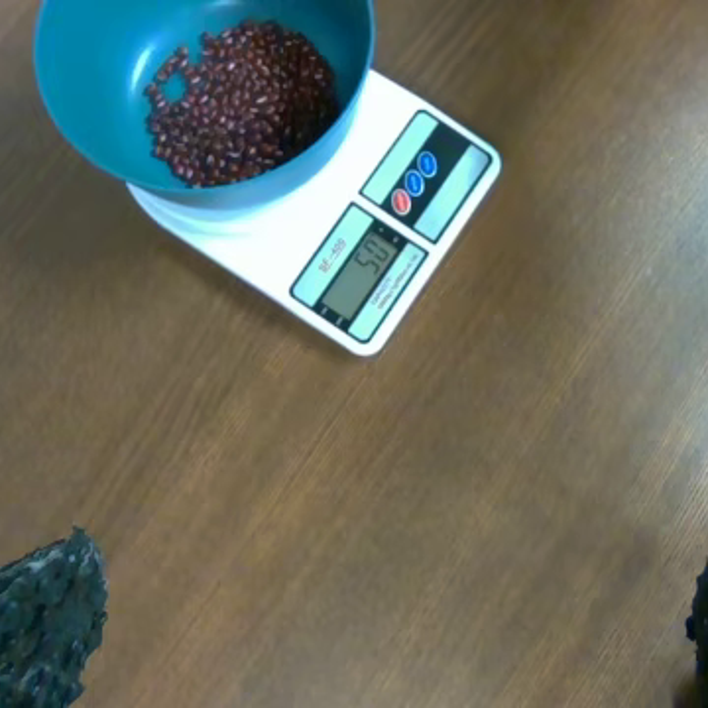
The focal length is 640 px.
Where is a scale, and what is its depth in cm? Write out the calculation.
Pixel: (337, 248)
Opposite edges: (246, 282), (384, 77)
Span in the image = √((384 - 246)² + (282 - 77)²) = 247 px
Real span ≈ 15.4 cm
Distance from the camera = focal length × real span / span in the image = 640 × 15.4 / 247 = 39.9 cm
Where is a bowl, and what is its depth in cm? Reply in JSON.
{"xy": [105, 40], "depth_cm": 34.9}
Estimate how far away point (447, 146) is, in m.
0.392
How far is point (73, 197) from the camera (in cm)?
40.9
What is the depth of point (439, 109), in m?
0.417
